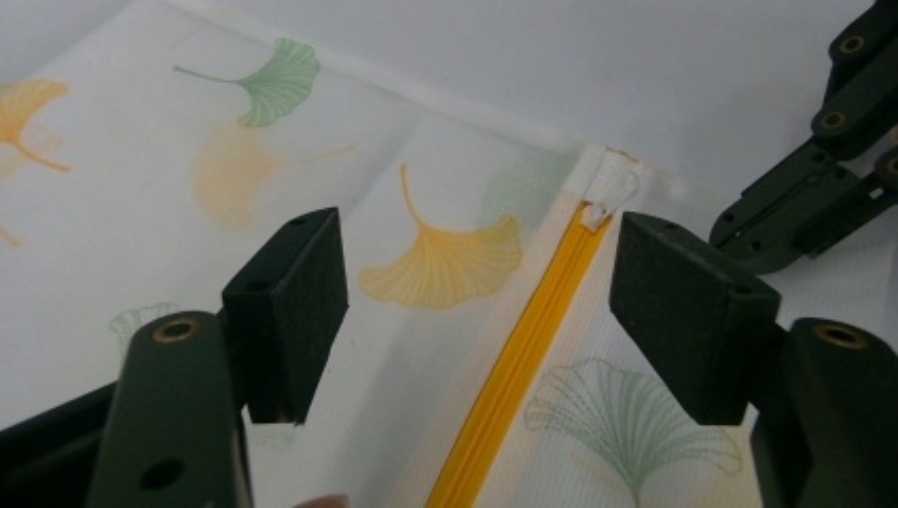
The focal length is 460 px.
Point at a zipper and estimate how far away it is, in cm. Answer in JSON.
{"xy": [519, 358], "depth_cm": 13.4}
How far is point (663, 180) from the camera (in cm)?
16.7
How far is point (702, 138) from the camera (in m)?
0.18
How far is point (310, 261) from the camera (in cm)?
8.3
